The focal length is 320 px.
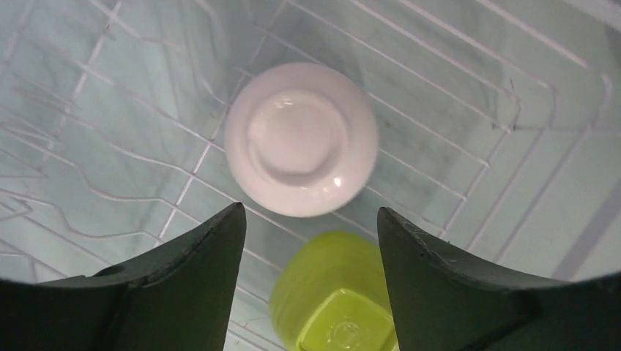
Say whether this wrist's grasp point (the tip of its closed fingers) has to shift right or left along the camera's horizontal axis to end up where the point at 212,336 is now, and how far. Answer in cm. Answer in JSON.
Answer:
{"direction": "left", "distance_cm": 3.2}

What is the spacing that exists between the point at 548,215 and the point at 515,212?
0.03 m

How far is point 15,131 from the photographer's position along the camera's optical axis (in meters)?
0.26

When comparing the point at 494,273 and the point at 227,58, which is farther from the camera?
the point at 227,58

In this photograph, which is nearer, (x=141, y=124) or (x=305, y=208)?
(x=305, y=208)

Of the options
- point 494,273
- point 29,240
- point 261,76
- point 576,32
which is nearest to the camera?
point 494,273

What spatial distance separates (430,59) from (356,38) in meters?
0.06

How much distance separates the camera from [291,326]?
21.0cm

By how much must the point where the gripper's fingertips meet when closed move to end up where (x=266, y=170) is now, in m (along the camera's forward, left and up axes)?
(0.039, 0.025, 0.021)

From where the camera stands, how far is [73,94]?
10.20 inches

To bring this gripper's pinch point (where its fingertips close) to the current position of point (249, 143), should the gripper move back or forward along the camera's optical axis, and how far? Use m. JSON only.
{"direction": "forward", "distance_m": 0.038}

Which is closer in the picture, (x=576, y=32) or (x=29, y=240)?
(x=576, y=32)

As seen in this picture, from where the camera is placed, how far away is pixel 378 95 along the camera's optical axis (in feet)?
0.83

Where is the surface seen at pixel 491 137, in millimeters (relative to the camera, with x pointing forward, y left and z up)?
(254, -145, 32)

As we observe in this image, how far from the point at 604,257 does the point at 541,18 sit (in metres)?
0.20

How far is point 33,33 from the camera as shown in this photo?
254mm

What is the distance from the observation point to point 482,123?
25.3 cm

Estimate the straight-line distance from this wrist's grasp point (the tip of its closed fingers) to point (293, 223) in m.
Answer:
0.12

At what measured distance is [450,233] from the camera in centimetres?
26.4

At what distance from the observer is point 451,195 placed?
260 mm

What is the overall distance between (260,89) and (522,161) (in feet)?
0.71

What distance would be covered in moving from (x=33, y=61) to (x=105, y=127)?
0.08 metres

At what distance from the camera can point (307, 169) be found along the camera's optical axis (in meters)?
0.19

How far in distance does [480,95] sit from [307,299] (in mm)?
205

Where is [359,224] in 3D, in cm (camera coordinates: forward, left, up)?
(26.4, -4.0, -4.0)

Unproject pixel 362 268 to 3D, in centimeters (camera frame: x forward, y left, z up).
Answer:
(21.3, -3.4, -6.2)

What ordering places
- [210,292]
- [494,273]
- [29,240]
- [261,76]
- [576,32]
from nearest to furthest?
[494,273], [210,292], [261,76], [576,32], [29,240]
